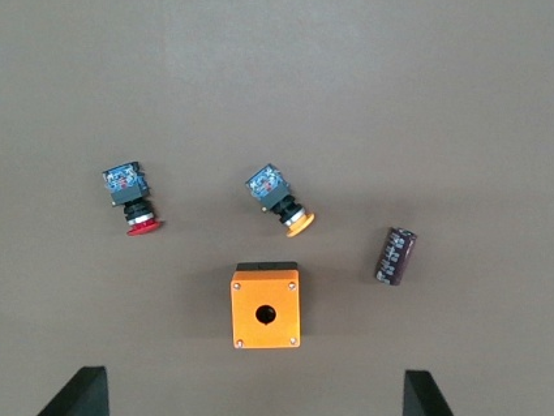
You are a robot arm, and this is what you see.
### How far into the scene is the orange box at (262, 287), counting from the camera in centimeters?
53.8

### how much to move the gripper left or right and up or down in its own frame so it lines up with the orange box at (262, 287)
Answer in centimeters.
1.9 left / 7.7 down

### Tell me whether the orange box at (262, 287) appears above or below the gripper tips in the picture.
above

